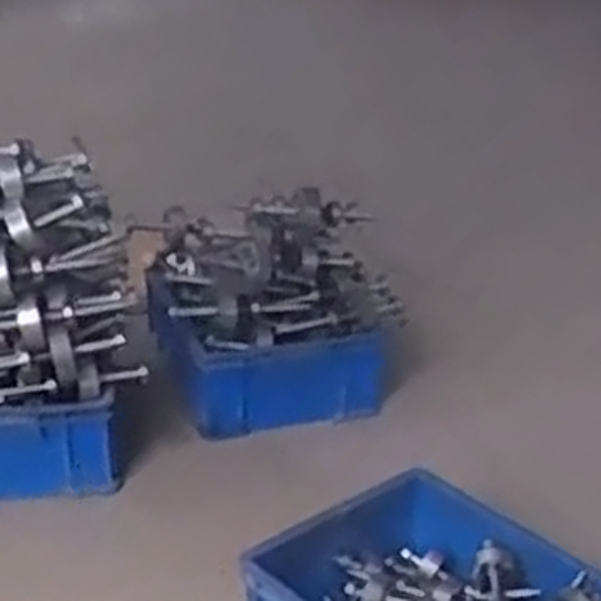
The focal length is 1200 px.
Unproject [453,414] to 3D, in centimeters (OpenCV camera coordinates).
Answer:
(25.8, 19.3, 200.8)

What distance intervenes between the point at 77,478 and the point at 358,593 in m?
0.503

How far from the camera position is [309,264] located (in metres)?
1.865

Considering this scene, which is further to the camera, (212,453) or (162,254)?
(162,254)

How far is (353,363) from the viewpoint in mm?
1878

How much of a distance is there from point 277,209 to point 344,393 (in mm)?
310

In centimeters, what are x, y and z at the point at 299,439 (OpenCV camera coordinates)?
(-0.1, 20.6, 176.5)

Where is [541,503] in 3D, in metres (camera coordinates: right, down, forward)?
(0.413, 0.346, 2.014)

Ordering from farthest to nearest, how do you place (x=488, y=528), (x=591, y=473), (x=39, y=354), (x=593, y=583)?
(x=591, y=473)
(x=39, y=354)
(x=488, y=528)
(x=593, y=583)

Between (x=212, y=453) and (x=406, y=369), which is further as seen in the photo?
(x=406, y=369)

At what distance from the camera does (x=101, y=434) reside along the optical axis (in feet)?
5.238

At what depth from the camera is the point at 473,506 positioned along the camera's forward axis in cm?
140.4

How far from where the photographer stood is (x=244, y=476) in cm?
169.6

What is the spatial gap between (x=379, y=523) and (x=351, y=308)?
469 mm

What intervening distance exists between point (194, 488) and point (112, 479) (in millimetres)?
114

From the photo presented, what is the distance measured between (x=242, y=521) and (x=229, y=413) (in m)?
0.236

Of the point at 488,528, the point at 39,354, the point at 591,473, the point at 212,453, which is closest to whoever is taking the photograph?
the point at 488,528

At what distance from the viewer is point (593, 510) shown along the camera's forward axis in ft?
6.439

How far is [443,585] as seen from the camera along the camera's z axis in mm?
1350

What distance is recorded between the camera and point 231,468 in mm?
1703

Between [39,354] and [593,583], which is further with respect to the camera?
[39,354]

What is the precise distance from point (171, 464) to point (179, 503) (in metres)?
0.082

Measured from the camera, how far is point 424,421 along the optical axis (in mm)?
2011
